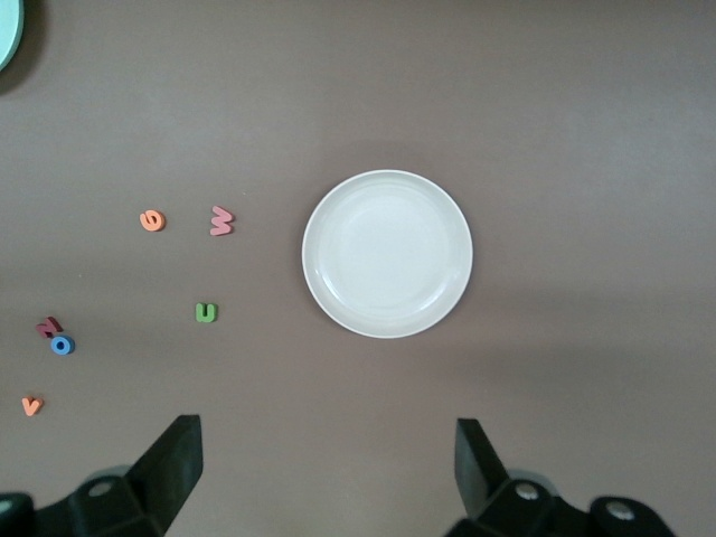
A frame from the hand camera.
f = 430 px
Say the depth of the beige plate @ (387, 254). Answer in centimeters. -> 52.3
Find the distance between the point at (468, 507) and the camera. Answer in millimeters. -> 131
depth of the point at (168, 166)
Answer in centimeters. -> 52.1
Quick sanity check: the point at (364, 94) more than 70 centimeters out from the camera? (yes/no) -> no
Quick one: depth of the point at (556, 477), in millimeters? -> 571
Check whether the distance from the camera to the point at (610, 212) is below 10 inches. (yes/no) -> no
